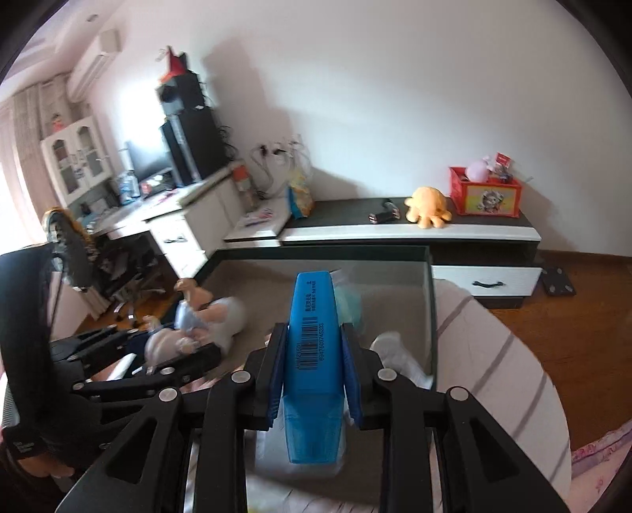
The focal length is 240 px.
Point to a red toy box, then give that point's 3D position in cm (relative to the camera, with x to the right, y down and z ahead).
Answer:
(488, 193), at (76.3, -33.0, 80.8)

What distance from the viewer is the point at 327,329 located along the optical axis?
0.11m

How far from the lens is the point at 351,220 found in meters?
1.06

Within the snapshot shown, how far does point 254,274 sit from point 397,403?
0.29 metres

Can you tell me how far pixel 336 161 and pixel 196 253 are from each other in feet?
2.70

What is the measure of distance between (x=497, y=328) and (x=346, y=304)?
0.16 meters

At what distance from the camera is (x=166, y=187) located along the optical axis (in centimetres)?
124.6

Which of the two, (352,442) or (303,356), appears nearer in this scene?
(303,356)

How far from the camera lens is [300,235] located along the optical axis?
3.496 feet

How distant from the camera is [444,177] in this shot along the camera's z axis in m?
1.02

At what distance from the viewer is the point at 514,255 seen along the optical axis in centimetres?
79.2

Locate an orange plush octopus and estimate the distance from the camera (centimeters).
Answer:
(429, 207), 87.1 centimeters

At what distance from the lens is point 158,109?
1.12 meters

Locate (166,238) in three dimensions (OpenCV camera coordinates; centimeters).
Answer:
(-71.2, -15.5, 103.6)

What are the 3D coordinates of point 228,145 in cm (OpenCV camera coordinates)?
(-47.9, -72.3, 121.6)

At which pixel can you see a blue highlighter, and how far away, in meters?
[312, 347], 0.103 meters

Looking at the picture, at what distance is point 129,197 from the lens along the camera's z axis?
5.274ft

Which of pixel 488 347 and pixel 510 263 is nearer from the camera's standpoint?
pixel 488 347

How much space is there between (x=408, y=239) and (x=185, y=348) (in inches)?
35.32
